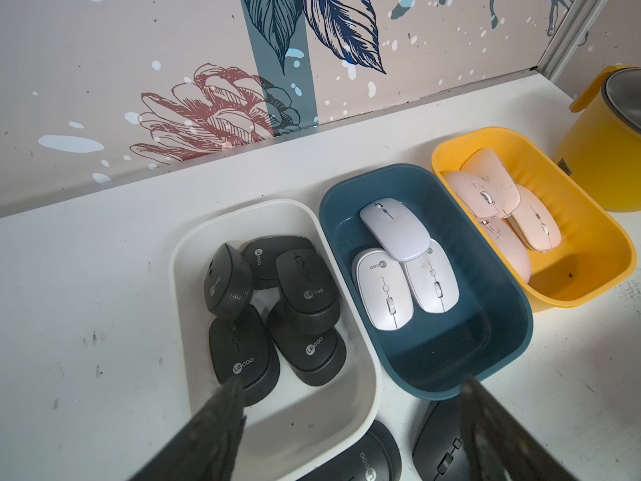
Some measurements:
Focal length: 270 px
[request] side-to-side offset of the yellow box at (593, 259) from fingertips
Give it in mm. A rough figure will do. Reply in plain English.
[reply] For the yellow box at (593, 259): 319 mm right.
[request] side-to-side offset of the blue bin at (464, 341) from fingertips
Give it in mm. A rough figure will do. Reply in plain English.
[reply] For the blue bin at (464, 341): 134 mm right.
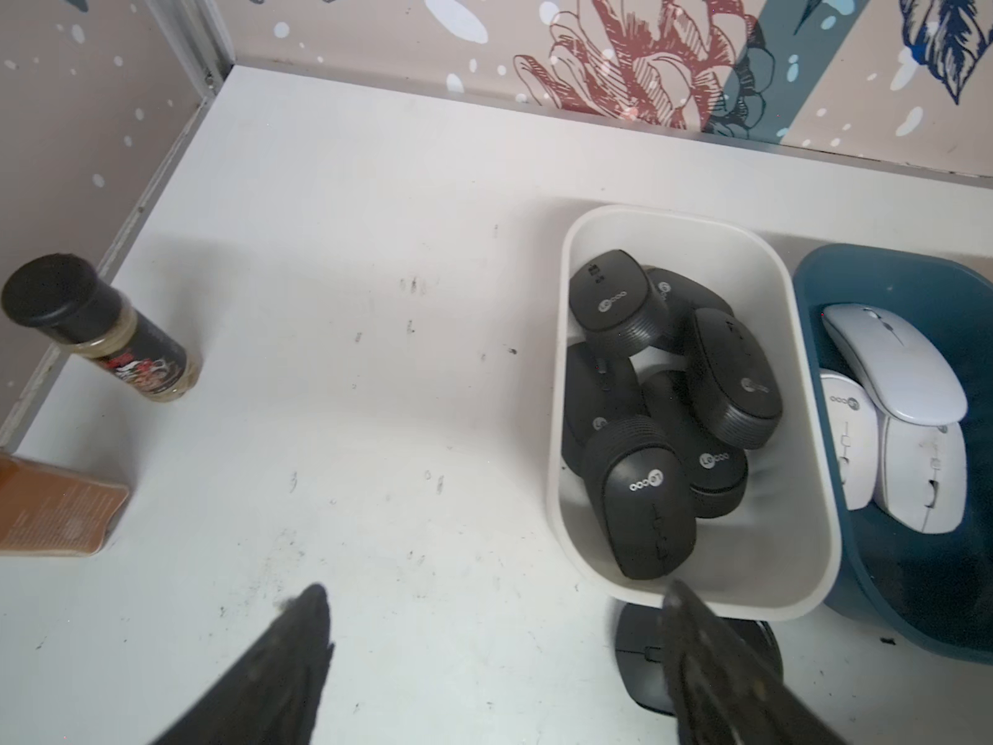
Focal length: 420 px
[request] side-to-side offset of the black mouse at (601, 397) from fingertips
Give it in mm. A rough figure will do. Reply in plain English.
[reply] For the black mouse at (601, 397): 74 mm right.
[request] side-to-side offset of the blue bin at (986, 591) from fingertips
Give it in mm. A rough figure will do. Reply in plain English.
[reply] For the blue bin at (986, 591): 329 mm right.
